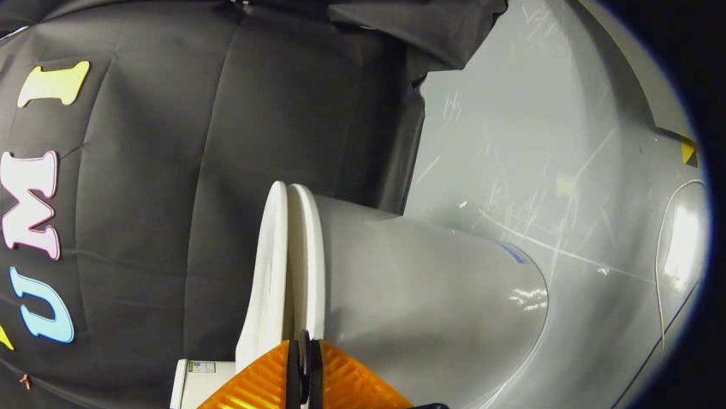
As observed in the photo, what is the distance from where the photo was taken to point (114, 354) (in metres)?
0.490

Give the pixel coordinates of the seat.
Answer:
[307, 250]

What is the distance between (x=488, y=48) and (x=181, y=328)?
1.141m

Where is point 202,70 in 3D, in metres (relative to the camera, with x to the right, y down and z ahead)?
(-0.374, -0.401, 0.545)

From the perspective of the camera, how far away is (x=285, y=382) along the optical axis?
0.286 feet

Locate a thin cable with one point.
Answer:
[662,319]

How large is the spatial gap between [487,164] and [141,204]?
778mm

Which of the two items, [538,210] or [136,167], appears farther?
[136,167]

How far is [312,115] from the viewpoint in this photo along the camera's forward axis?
2.193 feet

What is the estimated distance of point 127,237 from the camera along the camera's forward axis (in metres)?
0.516

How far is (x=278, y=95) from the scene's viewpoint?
62.9 centimetres

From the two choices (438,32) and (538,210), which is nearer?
(538,210)

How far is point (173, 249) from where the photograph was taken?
1.865ft

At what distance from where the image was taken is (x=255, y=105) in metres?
0.610

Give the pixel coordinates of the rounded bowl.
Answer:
[434,306]

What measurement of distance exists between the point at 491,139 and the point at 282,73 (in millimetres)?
521

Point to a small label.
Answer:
(204, 367)

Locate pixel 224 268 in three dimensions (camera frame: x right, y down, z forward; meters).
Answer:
(-0.343, 0.184, 0.625)

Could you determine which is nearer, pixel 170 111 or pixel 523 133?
pixel 523 133

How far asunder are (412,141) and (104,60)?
3.023ft

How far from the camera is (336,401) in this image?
0.255 feet
